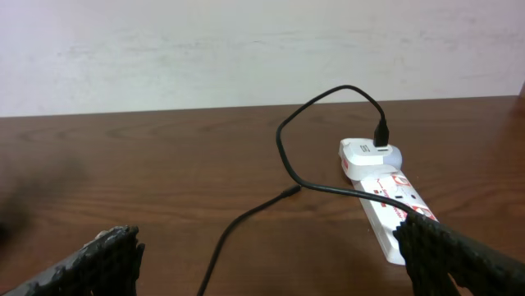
Horizontally, the white adapter @ (371, 163) is offset from the gripper to the right.
For the fingertips to be even with the white adapter @ (371, 163), the arm must advance 8.6 inches.
